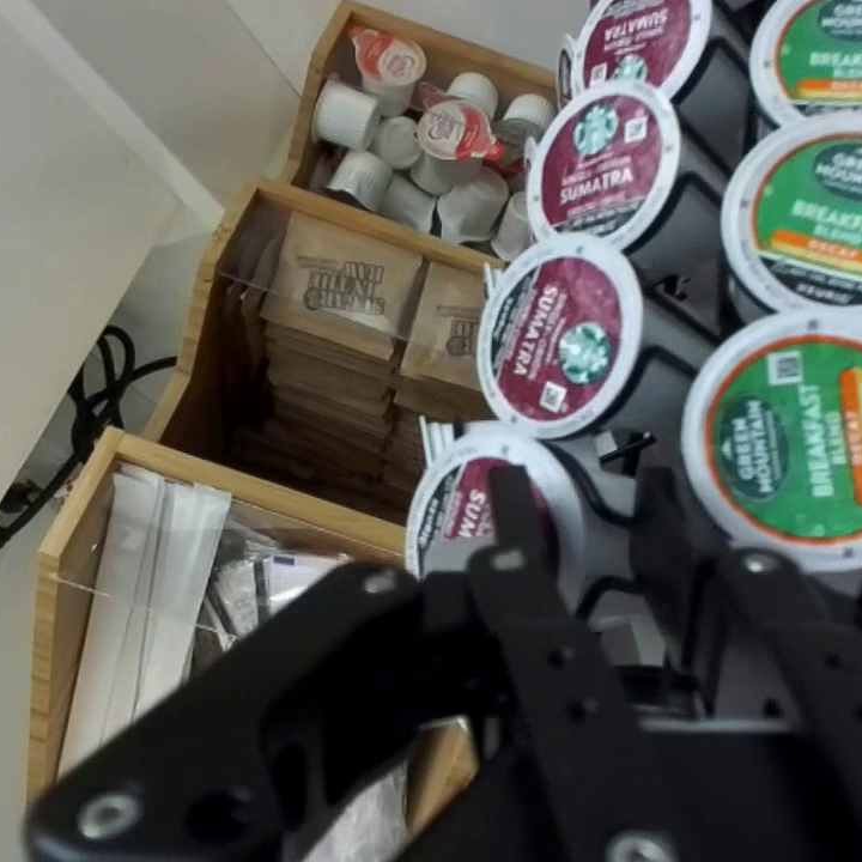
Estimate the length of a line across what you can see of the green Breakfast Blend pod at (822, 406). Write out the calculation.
True size ≈ 4.6 cm
Opposite edges: (817, 313), (832, 572)
Apparent size = √((832 − 817)² + (572 − 313)²) = 259 px
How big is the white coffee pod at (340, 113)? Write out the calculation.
True size ≈ 3.3 cm
Opposite edges: (315, 106), (377, 125)
Apparent size = √((377 − 315)² + (125 − 106)²) = 65 px
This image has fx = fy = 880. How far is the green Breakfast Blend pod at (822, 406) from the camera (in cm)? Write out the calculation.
Distance from the camera = focal length × true size ÷ apparent size = 880 × 4.6 ÷ 259 = 15.6 cm
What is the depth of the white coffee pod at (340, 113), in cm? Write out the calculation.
Distance from the camera = focal length × true size ÷ apparent size = 880 × 3.3 ÷ 65 = 44.7 cm
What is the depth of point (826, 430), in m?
0.15
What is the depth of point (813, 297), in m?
0.17
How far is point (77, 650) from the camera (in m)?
0.36
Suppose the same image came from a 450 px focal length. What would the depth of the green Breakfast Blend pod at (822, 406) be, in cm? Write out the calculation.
Distance from the camera = focal length × true size ÷ apparent size = 450 × 4.6 ÷ 259 = 8.0 cm
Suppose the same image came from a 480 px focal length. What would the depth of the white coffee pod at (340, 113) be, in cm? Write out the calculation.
Distance from the camera = focal length × true size ÷ apparent size = 480 × 3.3 ÷ 65 = 24.4 cm
